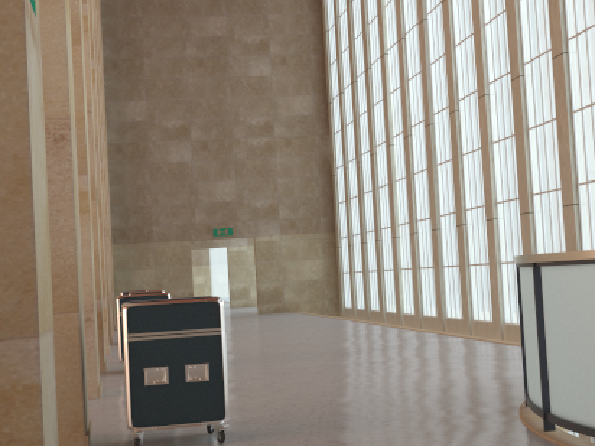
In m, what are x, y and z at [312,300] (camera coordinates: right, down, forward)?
(0.76, 3.75, 61.94)

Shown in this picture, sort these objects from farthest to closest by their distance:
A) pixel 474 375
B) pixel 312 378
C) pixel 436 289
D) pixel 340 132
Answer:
pixel 340 132, pixel 436 289, pixel 312 378, pixel 474 375

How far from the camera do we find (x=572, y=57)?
28.7m

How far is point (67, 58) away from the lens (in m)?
14.0

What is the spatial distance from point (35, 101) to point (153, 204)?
53470 millimetres

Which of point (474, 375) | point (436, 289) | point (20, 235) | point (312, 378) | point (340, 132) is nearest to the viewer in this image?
point (20, 235)

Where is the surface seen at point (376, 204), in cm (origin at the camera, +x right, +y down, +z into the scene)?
(320, -76, 5177)

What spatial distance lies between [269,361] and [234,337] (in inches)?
494

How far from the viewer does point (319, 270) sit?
204 feet

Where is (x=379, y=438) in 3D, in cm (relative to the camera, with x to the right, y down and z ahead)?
(84, 220, 1312)

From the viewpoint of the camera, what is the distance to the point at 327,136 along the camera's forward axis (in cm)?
6243

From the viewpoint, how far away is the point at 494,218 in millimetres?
35263

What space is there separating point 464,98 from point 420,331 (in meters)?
7.69

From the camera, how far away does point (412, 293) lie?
153ft

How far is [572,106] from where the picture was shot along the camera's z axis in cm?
2884

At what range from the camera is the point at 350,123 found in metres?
57.3

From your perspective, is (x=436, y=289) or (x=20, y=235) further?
(x=436, y=289)

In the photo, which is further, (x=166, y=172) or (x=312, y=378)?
(x=166, y=172)

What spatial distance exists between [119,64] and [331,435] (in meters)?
49.4

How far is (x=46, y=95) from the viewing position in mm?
13932

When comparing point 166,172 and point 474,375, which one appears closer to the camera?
point 474,375

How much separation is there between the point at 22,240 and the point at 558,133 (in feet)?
77.5

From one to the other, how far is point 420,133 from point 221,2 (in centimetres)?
2114
